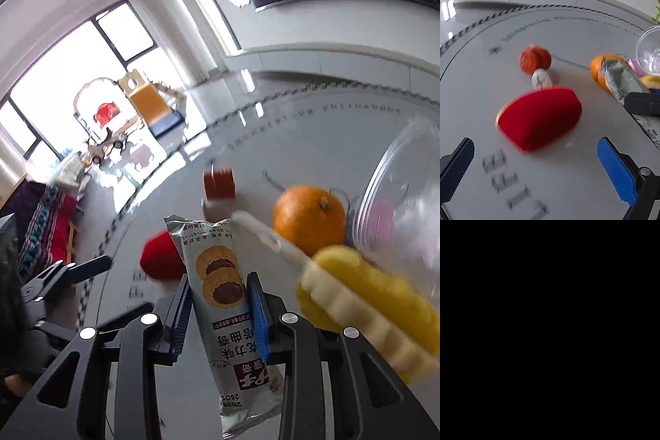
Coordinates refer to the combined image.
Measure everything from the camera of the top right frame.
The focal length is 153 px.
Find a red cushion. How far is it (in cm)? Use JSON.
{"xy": [539, 118], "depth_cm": 13.3}
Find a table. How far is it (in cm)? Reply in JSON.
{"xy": [476, 81], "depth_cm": 19.6}
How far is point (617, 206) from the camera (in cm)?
10.8
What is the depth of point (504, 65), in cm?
22.1
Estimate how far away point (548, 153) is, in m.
0.143
